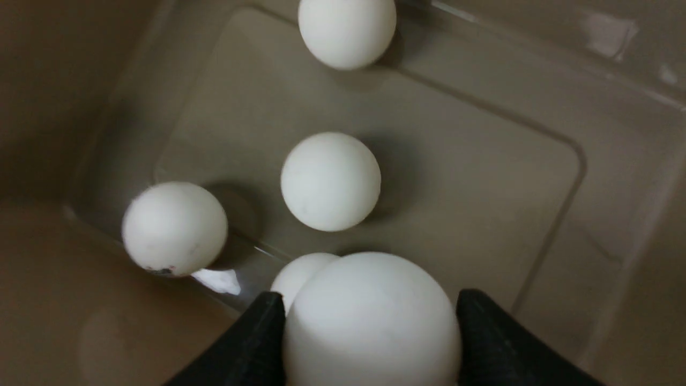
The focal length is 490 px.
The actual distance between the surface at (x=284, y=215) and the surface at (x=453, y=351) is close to 0.15 m.
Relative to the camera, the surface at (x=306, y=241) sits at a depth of 0.24 m.
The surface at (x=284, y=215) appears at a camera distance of 0.24 m.
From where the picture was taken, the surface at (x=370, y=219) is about 0.24 m away.
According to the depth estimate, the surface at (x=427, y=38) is 0.24 m from the camera.
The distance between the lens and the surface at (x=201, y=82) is 0.26 m.
